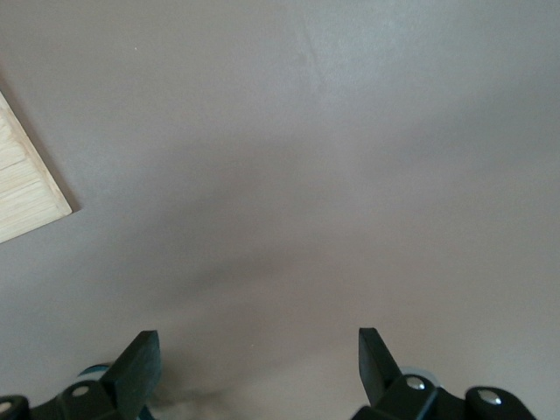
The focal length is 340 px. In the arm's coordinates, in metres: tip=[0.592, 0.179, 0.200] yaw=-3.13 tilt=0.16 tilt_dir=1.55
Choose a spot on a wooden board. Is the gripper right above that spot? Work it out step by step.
Wooden board: pixel (31, 200)
Going straight down, the gripper lands at: (270, 216)
Offset right in the image: about -0.240 m
Offset up in the image: about 0.023 m
Image right, in the arm's axes = (cos(yaw), sin(yaw)) = (cos(-3.13), sin(-3.13)) = (-1.000, -0.012)
Image up, in the arm's axes = (-sin(yaw), cos(yaw)) = (0.012, -1.000)
Move = offset right * image right + offset up * image up = -0.240 * (-1.000, -0.012) + 0.023 * (0.012, -1.000) = (0.240, -0.020) m
New position = tip + move = (0.592, 0.179) + (0.240, -0.020) = (0.832, 0.159) m
Length of the move = sqrt(0.240^2 + (-0.020)^2) = 0.241 m
Lined up (within 0.02 m)? 0.241 >= 0.02, so no
